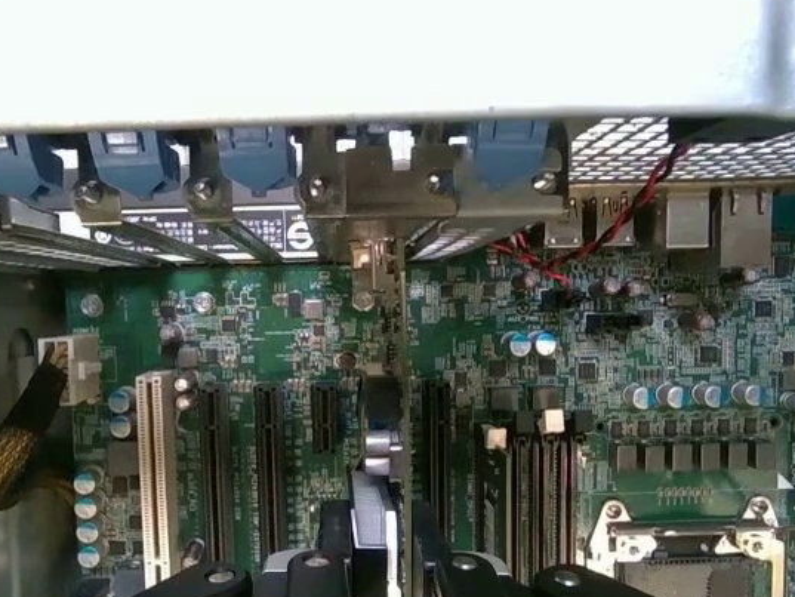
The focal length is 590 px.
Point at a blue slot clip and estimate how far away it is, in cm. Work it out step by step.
Position in the image: (253, 157)
Edge pixels: (221, 164), (293, 156)
Size in pixels = sqrt((293 - 221)^2 + (164 - 156)^2) = 72 px
Physical size: about 1.2 cm
Depth = focal length * physical size / size in pixels = 590 * 1.2 / 72 = 9.8 cm
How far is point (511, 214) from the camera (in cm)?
10.5
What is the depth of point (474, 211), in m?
0.104
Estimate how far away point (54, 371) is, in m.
0.174
